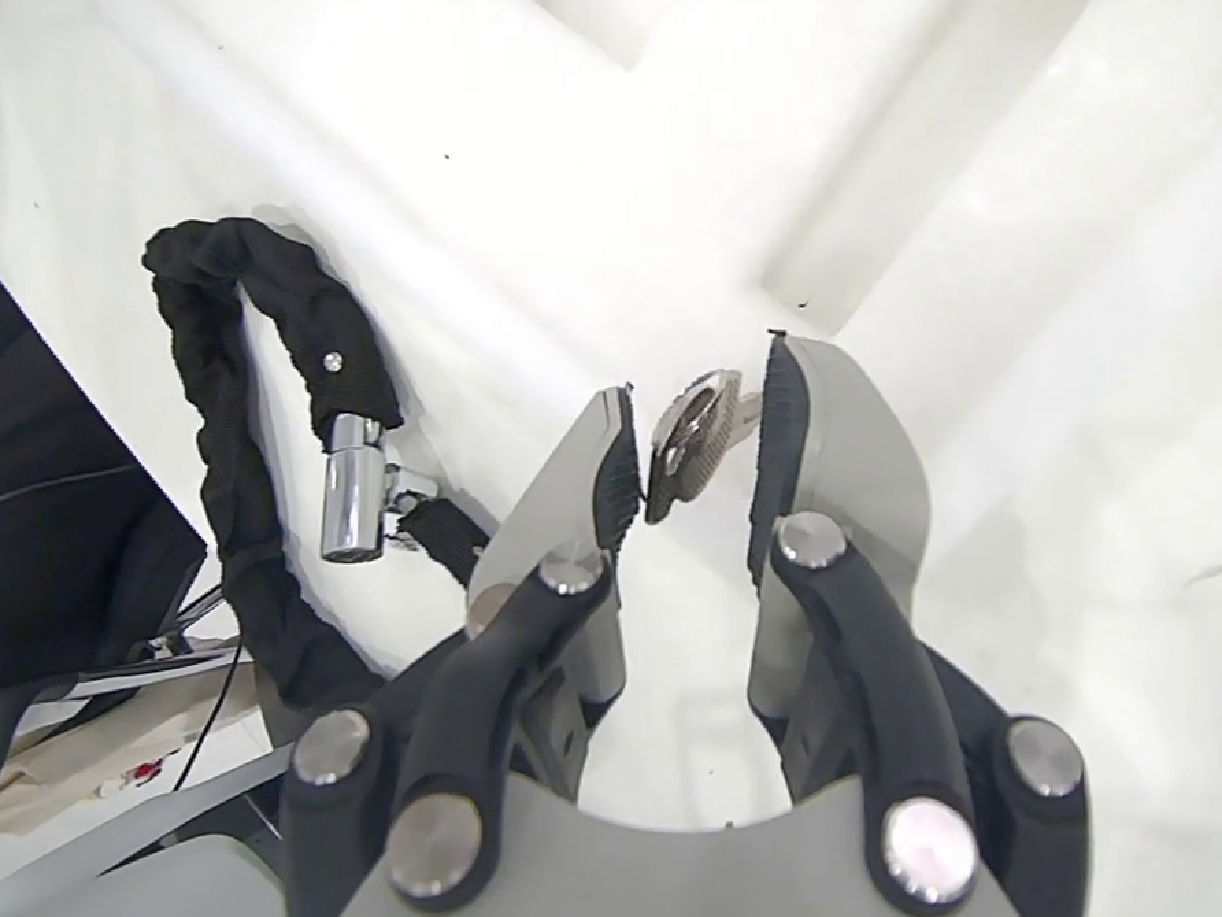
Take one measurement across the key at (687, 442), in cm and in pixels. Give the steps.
Physical size ≈ 1.4 cm
Opposite edges: (659, 419), (717, 467)
Size in pixels = √((717 − 659)² + (467 − 419)²) = 75 px
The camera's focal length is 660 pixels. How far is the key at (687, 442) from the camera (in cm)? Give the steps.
Depth = focal length × physical size / size in pixels = 660 × 1.4 / 75 = 12.3 cm
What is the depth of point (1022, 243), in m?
0.125
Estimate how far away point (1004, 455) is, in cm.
13.3
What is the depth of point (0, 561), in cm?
47.8
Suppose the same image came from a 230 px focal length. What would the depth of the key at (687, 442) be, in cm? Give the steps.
Depth = focal length × physical size / size in pixels = 230 × 1.4 / 75 = 4.3 cm
